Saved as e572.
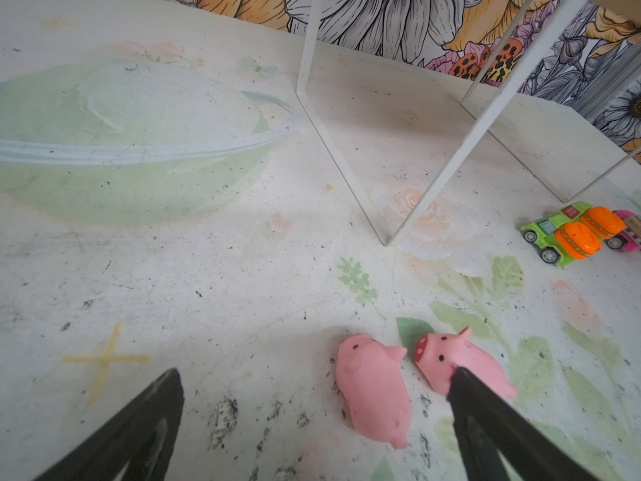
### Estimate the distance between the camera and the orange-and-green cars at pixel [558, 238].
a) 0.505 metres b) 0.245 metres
b) 0.245 metres

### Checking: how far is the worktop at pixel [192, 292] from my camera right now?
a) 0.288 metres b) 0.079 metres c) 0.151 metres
c) 0.151 metres

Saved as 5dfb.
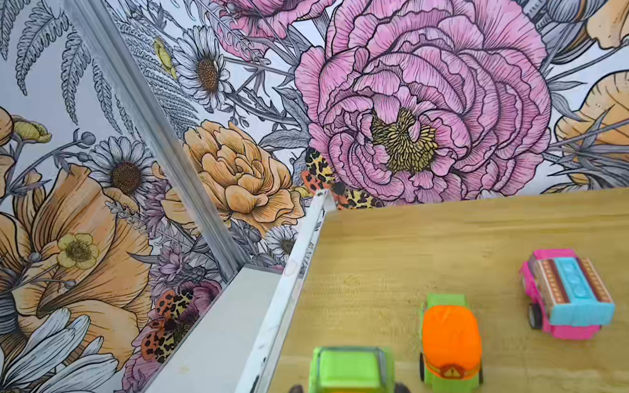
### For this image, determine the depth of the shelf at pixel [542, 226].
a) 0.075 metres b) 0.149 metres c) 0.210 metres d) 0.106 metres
c) 0.210 metres

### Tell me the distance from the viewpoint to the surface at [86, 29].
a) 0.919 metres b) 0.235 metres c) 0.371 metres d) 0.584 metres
d) 0.584 metres

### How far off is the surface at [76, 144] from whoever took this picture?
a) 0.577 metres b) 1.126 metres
a) 0.577 metres

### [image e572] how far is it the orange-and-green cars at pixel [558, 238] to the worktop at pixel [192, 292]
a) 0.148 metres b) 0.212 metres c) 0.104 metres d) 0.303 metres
d) 0.303 metres

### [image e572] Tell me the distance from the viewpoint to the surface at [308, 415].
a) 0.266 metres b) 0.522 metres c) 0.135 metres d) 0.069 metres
c) 0.135 metres

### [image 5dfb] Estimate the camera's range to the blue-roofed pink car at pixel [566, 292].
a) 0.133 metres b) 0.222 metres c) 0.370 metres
a) 0.133 metres

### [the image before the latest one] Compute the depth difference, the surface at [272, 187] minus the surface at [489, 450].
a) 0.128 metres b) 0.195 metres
a) 0.128 metres

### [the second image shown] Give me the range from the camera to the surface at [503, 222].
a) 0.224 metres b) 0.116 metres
a) 0.224 metres

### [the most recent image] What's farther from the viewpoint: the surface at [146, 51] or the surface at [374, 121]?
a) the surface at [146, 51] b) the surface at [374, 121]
a) the surface at [146, 51]

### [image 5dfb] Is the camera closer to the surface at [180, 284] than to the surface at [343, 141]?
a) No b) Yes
a) No

